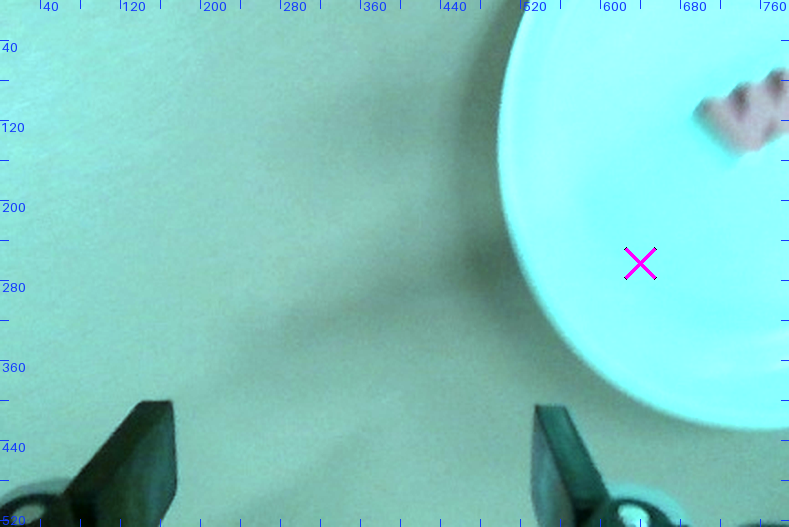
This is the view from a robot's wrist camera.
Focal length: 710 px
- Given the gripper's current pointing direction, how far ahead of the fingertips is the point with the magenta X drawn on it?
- I'd say 3.1 inches.
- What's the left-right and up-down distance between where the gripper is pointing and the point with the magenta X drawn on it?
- 3.6 inches right and 0.8 inches up to line up with the point with the magenta X drawn on it.
